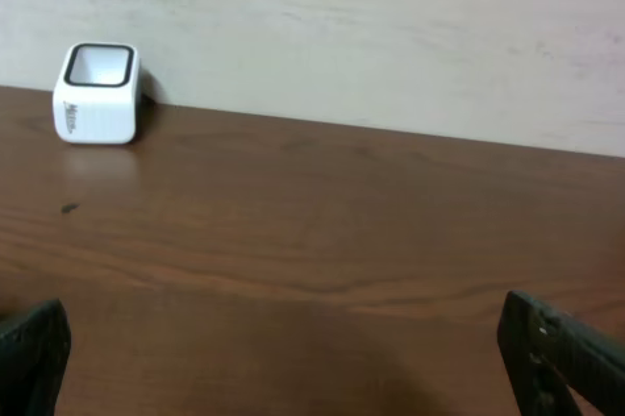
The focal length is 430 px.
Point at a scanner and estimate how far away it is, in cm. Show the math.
Pixel: (96, 92)
Endpoints: (53, 91), (137, 95)
Span in the image = sqrt((137 - 53)^2 + (95 - 91)^2) = 84 px
Real span ≈ 8.8 cm
Distance from the camera = focal length * real span / span in the image = 430 * 8.8 / 84 = 45.0 cm
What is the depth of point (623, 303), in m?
0.352
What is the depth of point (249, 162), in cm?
48.8
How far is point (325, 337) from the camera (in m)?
0.294
